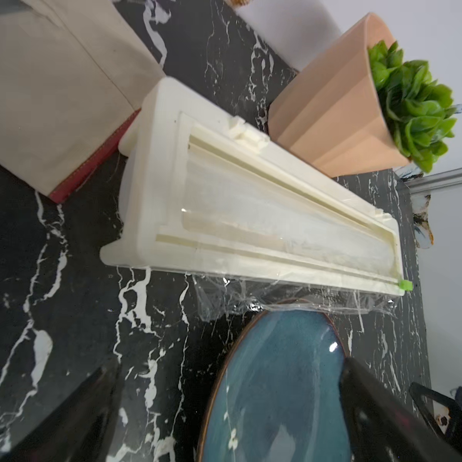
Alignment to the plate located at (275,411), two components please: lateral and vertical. Right 39 mm, then down 161 mm
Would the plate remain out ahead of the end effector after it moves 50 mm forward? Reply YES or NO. YES
